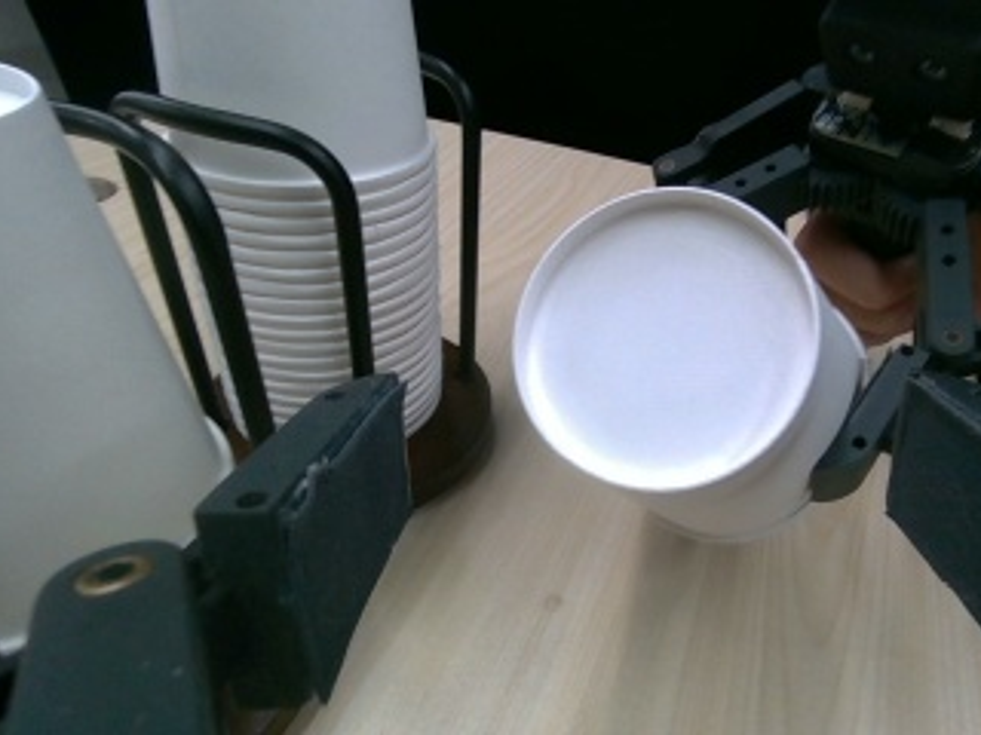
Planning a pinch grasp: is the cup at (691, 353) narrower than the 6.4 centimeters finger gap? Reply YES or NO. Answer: YES
